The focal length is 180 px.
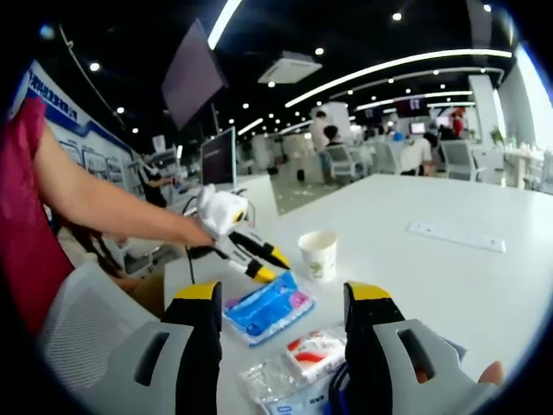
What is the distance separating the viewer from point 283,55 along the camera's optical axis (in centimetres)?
229.3

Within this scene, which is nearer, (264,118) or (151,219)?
(151,219)

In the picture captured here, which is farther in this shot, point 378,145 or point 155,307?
point 378,145

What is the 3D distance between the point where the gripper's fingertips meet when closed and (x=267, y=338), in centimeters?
17.0

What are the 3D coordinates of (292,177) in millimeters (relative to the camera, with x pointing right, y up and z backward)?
(335, 720, -5018)

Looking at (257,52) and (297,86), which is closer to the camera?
(257,52)

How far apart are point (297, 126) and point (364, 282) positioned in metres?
5.18

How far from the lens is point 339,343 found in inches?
5.73

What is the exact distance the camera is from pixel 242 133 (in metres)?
4.77

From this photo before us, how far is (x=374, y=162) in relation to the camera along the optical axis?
287.4 centimetres

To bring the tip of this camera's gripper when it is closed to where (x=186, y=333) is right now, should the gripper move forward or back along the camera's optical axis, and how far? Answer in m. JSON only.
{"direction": "back", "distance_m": 0.074}

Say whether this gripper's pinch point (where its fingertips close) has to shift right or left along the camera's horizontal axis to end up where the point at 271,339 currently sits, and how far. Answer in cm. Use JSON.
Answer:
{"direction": "left", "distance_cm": 2.4}

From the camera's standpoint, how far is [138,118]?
2942 mm

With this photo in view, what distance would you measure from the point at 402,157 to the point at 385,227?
79.45 inches

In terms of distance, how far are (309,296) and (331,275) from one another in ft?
0.19

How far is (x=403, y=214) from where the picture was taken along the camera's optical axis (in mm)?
479

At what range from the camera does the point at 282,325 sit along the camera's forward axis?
23.5cm

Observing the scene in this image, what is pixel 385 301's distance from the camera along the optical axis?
7.2 centimetres

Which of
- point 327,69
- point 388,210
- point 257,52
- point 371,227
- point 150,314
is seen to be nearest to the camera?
point 150,314

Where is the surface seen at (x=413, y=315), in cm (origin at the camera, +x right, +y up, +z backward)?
(19.4, -16.3, -17.7)

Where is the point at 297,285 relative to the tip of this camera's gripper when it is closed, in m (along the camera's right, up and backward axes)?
(0.022, -0.102, -0.200)

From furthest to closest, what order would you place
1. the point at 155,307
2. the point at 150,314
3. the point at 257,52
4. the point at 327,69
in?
the point at 327,69
the point at 257,52
the point at 155,307
the point at 150,314

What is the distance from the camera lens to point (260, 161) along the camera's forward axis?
5.00m

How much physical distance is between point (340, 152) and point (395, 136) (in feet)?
3.88

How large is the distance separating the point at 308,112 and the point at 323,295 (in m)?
5.36

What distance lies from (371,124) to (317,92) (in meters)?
2.07

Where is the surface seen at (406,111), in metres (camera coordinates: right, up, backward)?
(2.082, 1.516, -2.219)
